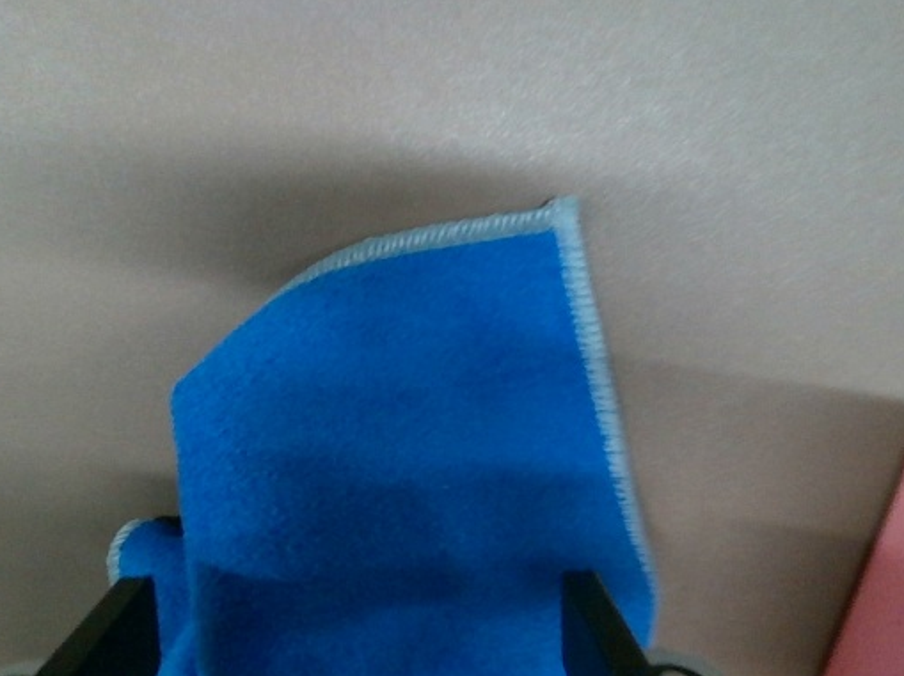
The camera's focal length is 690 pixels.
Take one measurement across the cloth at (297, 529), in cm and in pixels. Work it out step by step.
Physical span ≈ 14.8 cm
Endpoints: (110, 568), (626, 461)
Span in pixels = sqrt((626 - 110)^2 + (568 - 461)^2) = 527 px
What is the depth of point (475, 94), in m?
0.173
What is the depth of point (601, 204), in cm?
17.6
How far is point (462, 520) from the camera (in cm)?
16.5
